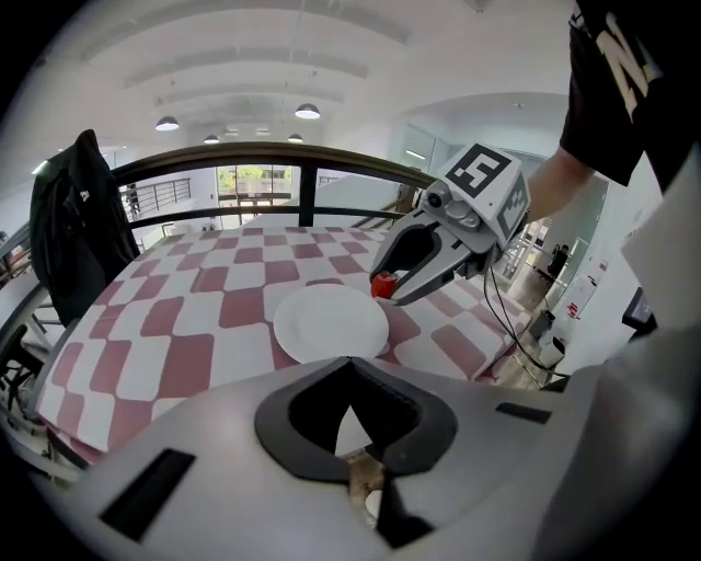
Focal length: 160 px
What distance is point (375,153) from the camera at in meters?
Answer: 2.979 meters.
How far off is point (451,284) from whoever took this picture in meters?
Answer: 0.365 meters.
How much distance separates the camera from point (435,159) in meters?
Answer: 3.133 meters.
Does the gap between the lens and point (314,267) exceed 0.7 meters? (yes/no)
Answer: No.
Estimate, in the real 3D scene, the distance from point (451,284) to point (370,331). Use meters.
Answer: 0.275 meters.
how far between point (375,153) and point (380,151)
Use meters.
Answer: 0.148 meters.
